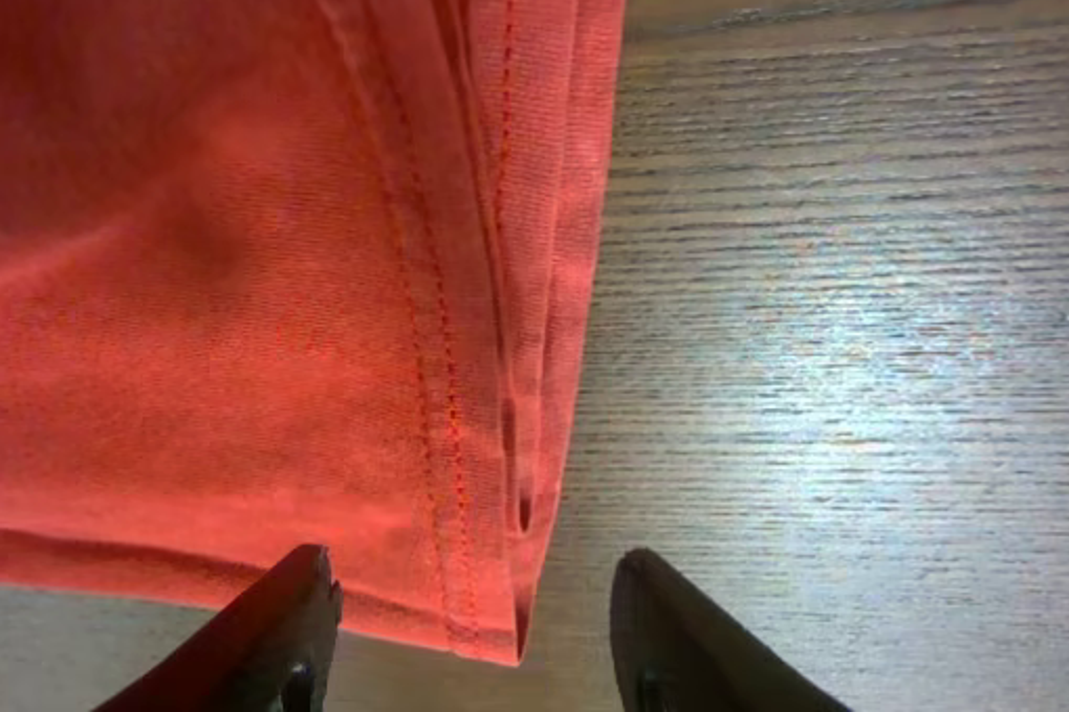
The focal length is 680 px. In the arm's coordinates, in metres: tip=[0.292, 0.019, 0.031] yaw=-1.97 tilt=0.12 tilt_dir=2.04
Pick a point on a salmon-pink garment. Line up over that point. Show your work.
Salmon-pink garment: at (206, 181)
Where the gripper would land: (485, 447)
Error right in the image ≈ -0.045 m
Error up in the image ≈ 0.046 m
Image right, in the arm's axes = (cos(yaw), sin(yaw)) = (cos(-1.97), sin(-1.97)) = (-0.389, -0.921)
Image up, in the arm's axes = (-sin(yaw), cos(yaw)) = (0.921, -0.389)
Move = error right × image right + error up × image up = -0.045 × (-0.389, -0.921) + 0.046 × (0.921, -0.389) = (0.060, 0.024) m
Goal = tip + move = (0.292, 0.019) + (0.060, 0.024) = (0.352, 0.043) m
Length of the move = √(0.060² + 0.024²) = 0.065 m
Lined up before the move (within 0.02 m)? 0.065 ≥ 0.02, so no
